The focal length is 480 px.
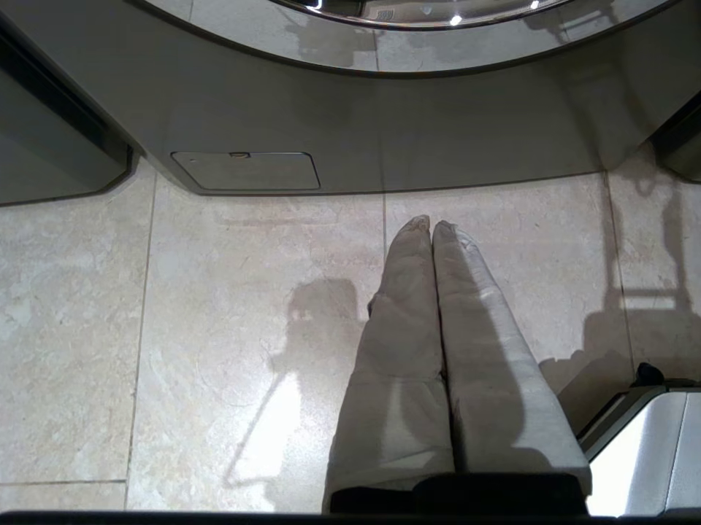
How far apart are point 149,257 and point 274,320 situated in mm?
200

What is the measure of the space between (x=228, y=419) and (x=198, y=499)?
10.3cm

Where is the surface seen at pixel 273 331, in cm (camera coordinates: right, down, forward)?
(-10.4, 9.3, 66.6)

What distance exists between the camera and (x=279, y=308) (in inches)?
26.47

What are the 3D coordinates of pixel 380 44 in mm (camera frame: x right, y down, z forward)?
(23, -168, 369)

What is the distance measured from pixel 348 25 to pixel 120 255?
50.5cm

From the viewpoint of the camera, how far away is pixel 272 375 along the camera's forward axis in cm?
65.2

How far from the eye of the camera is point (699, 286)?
64.0 centimetres

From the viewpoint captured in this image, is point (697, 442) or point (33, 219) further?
point (33, 219)

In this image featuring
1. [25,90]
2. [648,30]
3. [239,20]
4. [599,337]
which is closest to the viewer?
[239,20]

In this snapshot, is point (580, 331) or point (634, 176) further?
point (634, 176)

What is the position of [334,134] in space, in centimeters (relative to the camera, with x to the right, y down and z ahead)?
(-1.6, -13.8, 51.8)

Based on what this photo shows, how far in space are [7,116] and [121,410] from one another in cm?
37.6

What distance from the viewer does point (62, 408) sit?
66.6 centimetres

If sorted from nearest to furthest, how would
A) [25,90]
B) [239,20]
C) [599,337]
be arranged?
[239,20] < [25,90] < [599,337]

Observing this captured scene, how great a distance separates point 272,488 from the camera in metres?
0.618

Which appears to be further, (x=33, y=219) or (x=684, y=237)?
(x=33, y=219)

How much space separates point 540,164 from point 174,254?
0.523 meters

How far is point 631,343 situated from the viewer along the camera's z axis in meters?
0.628

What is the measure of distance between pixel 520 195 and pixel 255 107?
408 mm

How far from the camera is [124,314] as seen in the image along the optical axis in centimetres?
68.4

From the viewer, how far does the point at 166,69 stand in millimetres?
412

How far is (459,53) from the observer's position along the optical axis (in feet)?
1.254
